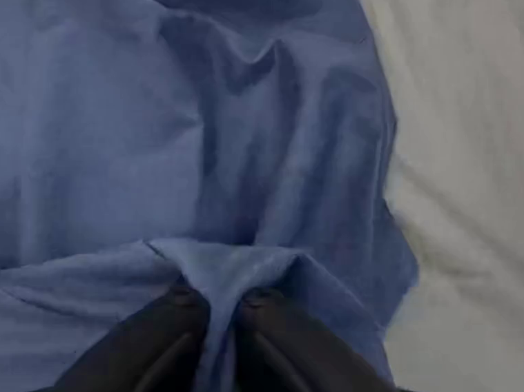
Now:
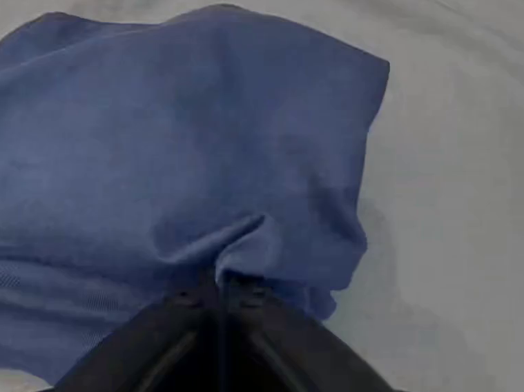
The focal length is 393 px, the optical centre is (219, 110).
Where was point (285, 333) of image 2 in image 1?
on the gripper
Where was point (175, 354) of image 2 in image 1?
on the gripper
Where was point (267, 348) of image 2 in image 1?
on the gripper
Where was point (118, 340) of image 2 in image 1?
on the gripper
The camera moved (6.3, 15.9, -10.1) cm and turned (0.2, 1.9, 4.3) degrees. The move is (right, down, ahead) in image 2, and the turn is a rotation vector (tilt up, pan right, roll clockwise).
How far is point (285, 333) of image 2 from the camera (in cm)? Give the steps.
Same point in image 1: it moves with the camera, so can't triangulate
Estimated depth ≈ 7.4 cm
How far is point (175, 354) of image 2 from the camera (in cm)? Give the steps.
Same point in image 1: it moves with the camera, so can't triangulate
Estimated depth ≈ 7.1 cm
